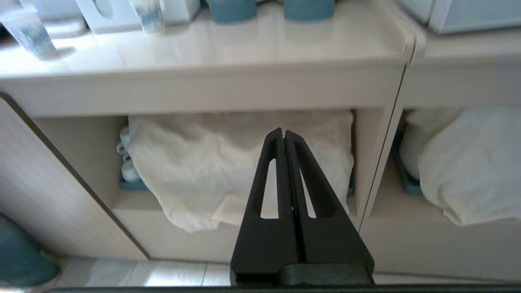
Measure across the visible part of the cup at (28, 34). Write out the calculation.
True span ≈ 6.1 cm
Endpoints: (17, 40), (43, 26)
Span in the image = √((43 − 17)² + (40 − 26)²) = 30 px
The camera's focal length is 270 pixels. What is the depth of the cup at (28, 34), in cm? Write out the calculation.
Depth = focal length × true span / span in the image = 270 × 6.1 / 30 = 54.9 cm
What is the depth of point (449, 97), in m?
0.479
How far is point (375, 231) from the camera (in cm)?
81.4
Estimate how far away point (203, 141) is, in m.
0.803
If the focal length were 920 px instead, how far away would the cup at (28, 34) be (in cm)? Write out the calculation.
Depth = focal length × true span / span in the image = 920 × 6.1 / 30 = 187.1 cm
